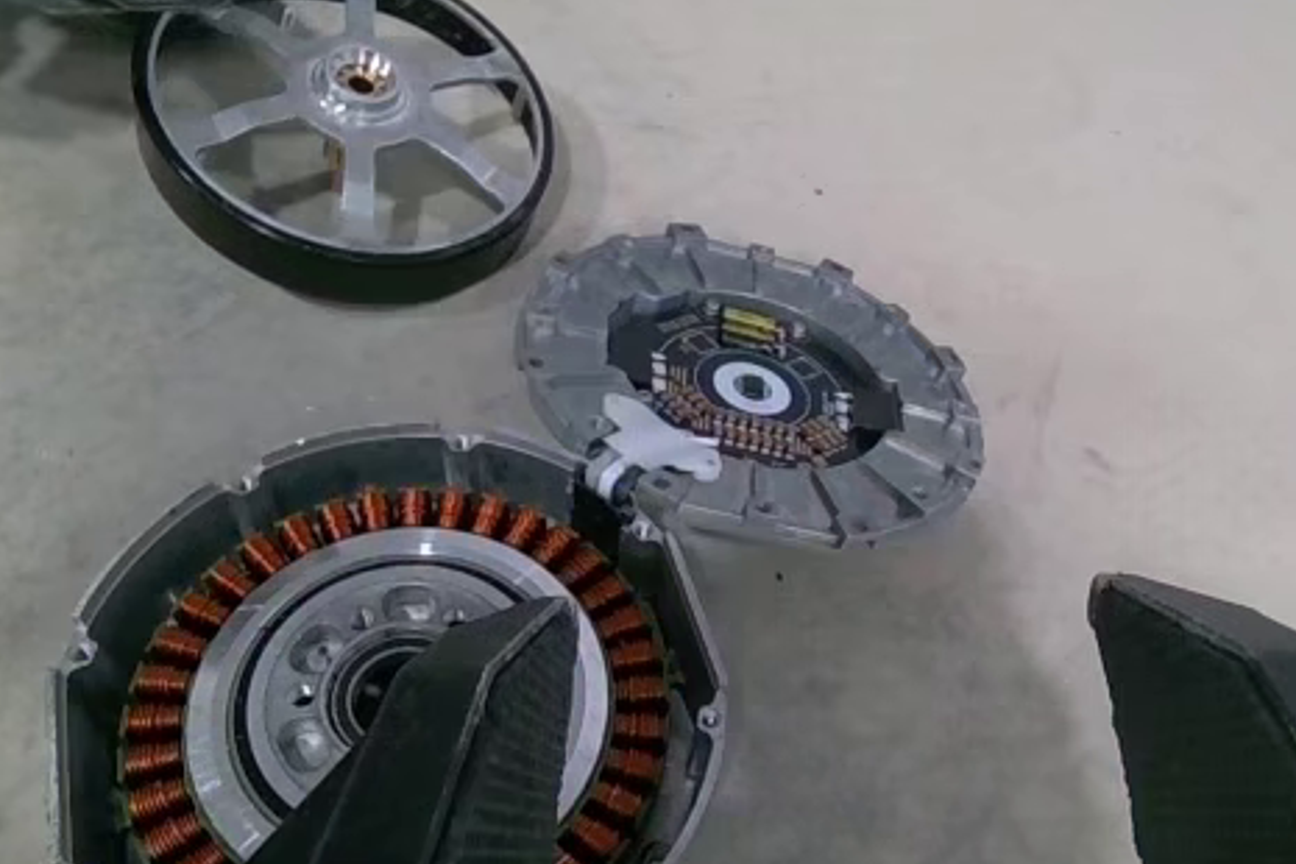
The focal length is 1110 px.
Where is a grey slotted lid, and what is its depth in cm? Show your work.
Position in the image: (904, 472)
Opposite edges: (518, 331), (982, 452)
Size in pixels = sqrt((982 - 518)^2 + (452 - 331)^2) = 480 px
Actual size: about 9.2 cm
Depth = focal length * actual size / size in pixels = 1110 * 9.2 / 480 = 21.3 cm
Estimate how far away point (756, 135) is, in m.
0.267
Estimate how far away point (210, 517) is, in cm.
17.0
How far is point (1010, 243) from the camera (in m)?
0.260
